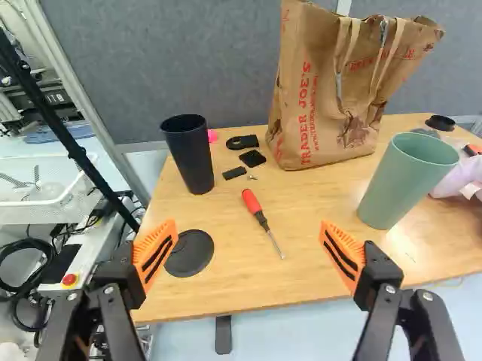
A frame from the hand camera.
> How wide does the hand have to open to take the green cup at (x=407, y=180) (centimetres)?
Around 8.8 cm.
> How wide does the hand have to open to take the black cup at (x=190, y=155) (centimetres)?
Around 7.5 cm.
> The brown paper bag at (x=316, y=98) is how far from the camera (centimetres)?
Around 42.6 cm.
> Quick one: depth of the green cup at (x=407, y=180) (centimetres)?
Around 26.4 cm.
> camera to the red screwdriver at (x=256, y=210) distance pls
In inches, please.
Around 14.8 in.
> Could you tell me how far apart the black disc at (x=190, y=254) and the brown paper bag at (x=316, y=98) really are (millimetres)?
Around 439 mm.
